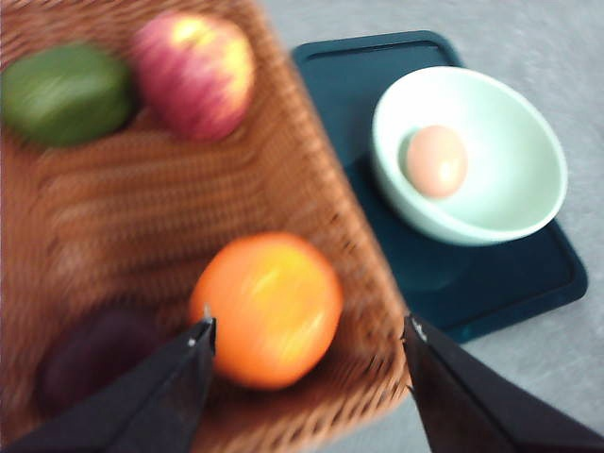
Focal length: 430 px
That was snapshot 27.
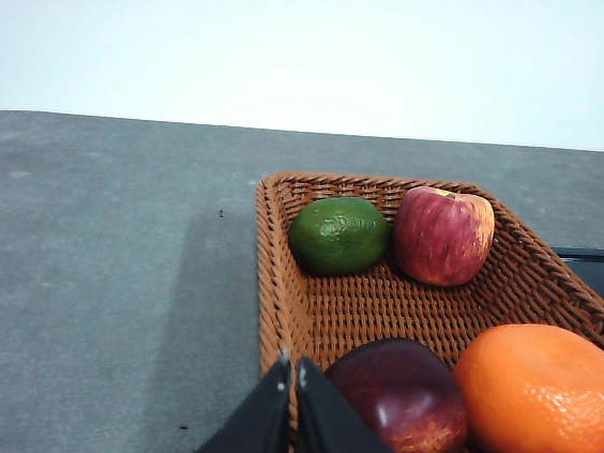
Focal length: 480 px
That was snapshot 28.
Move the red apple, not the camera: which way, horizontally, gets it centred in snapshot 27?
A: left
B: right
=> B
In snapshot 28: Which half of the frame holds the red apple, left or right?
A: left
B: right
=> B
